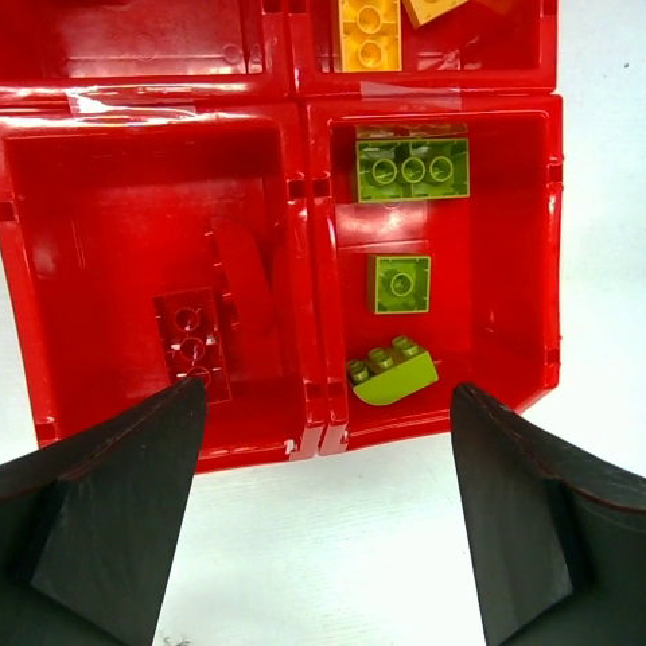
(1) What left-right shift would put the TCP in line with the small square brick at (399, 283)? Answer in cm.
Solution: right 3.7
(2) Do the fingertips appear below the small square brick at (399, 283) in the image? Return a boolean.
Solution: True
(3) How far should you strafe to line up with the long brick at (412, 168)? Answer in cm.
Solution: right 4.2
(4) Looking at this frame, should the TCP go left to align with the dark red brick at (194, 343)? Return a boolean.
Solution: True
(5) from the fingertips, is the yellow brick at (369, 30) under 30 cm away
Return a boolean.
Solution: True
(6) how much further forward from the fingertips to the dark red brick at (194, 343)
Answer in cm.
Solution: 9.3
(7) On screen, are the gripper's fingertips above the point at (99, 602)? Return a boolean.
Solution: True
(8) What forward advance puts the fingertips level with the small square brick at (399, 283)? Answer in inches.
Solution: 5.1
